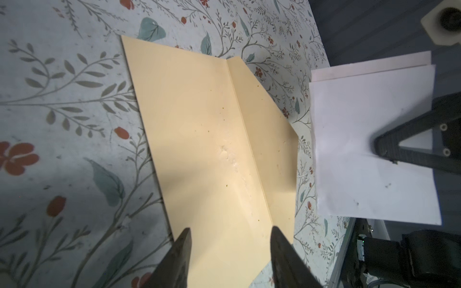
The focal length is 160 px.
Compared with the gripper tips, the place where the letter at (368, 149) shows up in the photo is higher.
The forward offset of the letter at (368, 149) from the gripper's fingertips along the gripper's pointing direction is 2.5 in.
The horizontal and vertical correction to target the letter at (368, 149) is 4.9 in to the right and 0.8 in up.
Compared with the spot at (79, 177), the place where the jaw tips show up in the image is lower.
